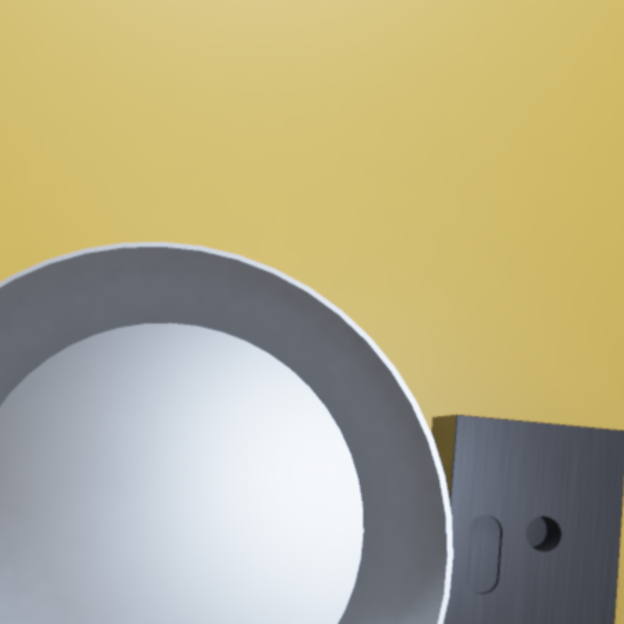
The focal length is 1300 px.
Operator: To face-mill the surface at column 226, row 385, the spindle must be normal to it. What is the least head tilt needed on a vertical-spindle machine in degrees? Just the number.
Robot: 0
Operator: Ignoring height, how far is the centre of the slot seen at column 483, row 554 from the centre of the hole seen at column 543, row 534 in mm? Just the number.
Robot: 27
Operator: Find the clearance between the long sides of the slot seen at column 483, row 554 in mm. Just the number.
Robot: 15
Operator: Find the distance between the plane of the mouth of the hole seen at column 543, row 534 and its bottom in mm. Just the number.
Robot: 26
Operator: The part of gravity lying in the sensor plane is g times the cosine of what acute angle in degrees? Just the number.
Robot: 83
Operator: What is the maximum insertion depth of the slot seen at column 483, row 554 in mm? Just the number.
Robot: 5
